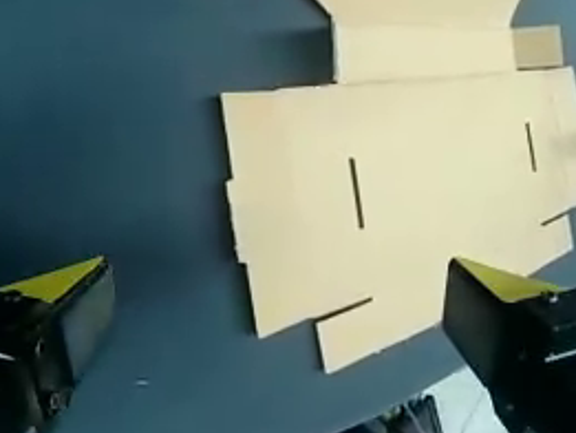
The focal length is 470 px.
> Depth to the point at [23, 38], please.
about 0.199 m
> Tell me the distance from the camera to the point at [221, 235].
about 0.255 m
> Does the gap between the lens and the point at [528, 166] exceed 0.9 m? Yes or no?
no
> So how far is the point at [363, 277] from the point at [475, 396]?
about 1.441 m
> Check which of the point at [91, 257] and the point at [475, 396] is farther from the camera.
the point at [475, 396]
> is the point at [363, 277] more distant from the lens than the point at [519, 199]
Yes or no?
no
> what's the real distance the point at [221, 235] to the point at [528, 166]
about 0.280 m
